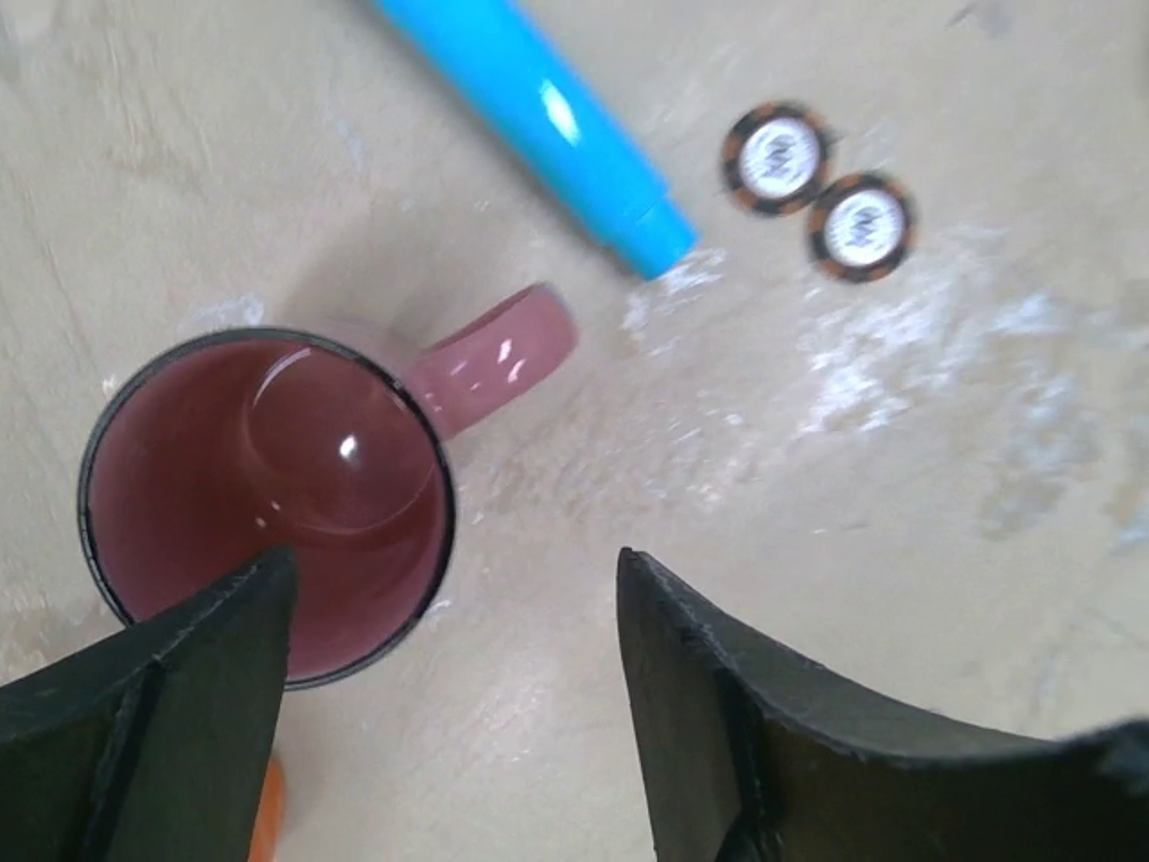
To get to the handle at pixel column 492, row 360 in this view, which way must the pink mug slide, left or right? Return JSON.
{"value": "right"}
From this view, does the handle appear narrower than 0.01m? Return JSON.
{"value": false}
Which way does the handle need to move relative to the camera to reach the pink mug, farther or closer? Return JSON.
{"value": "farther"}
